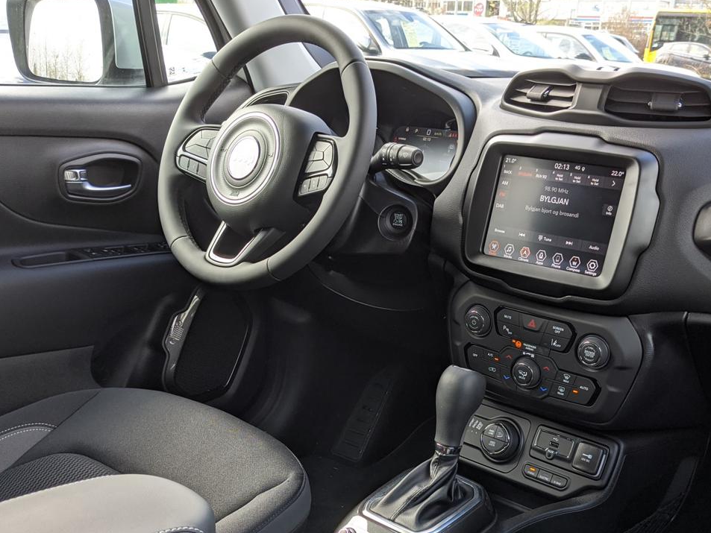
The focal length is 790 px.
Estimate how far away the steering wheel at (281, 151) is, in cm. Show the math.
Edges: (268, 19), (268, 284)
Physical size ≈ 35.9 cm
Size in pixels = 284 − 19 = 265 px
Depth = focal length × physical size / size in pixels = 790 × 35.9 / 265 = 107.0 cm
